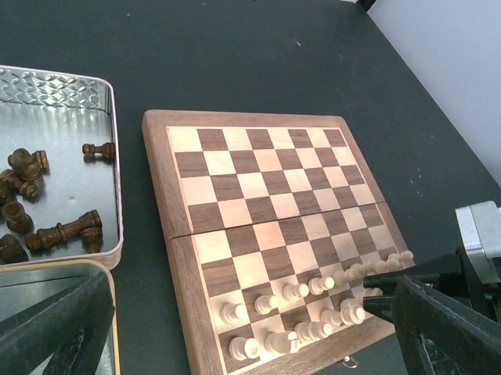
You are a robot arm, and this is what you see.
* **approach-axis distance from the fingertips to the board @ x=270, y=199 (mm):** 225
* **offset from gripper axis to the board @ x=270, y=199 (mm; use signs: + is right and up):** +16, -83
